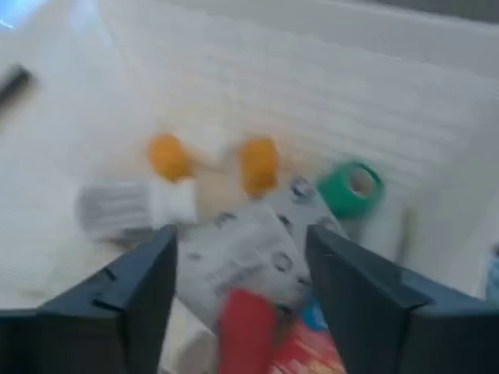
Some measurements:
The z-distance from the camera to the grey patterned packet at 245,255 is 31.0 cm.
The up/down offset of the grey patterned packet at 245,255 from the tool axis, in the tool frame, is 11.2 cm down.
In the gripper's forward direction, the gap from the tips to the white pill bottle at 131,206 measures 19.2 cm.
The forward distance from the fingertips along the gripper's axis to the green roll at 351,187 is 19.9 cm.
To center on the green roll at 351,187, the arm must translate right.
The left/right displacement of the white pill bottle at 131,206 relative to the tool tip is 9.2 cm to the left.
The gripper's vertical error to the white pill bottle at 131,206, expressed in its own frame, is 7.2 cm down.
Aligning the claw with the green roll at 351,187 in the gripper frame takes 11.4 cm to the right and 5.6 cm down.
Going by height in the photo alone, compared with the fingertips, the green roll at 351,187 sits higher.
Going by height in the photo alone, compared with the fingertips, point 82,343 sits lower.
